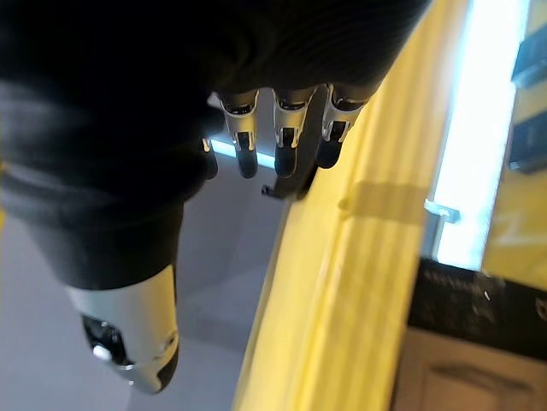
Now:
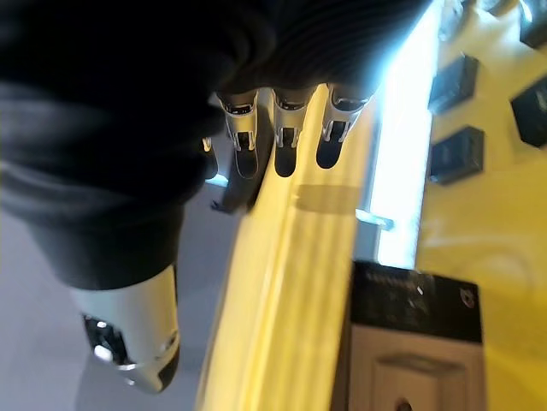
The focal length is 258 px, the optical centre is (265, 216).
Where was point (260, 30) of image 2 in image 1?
on the gripper
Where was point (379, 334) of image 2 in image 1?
[433, 341]
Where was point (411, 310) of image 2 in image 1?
[474, 317]
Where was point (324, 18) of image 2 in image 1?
on the gripper
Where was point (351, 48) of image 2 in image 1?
on the gripper
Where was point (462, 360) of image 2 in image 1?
[531, 378]
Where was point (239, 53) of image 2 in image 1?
on the gripper
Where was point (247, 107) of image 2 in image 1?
on the gripper
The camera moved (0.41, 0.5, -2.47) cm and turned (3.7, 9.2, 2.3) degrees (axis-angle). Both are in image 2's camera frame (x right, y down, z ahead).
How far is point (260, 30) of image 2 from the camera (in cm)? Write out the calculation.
In image 1: it moves with the camera, so can't triangulate
Depth: about 5.5 cm
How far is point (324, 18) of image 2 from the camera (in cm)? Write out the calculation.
In image 1: it moves with the camera, so can't triangulate
Depth: about 6.1 cm
